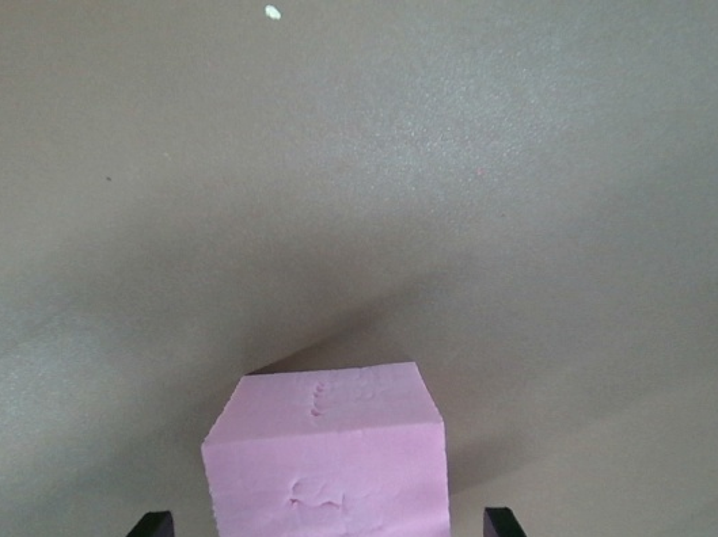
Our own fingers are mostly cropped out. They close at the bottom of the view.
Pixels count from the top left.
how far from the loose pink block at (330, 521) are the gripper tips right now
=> Around 2.6 cm to the loose pink block at (330, 521).
